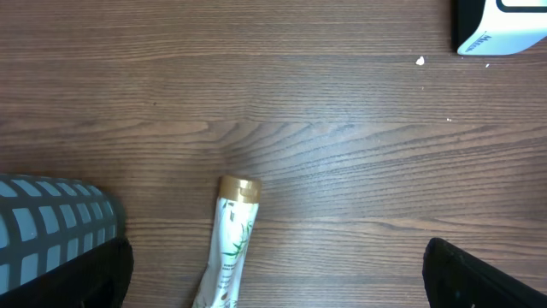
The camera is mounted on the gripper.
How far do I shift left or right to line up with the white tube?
It comes to 3.7cm left.

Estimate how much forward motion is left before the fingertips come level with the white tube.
I'd say 18.3cm.

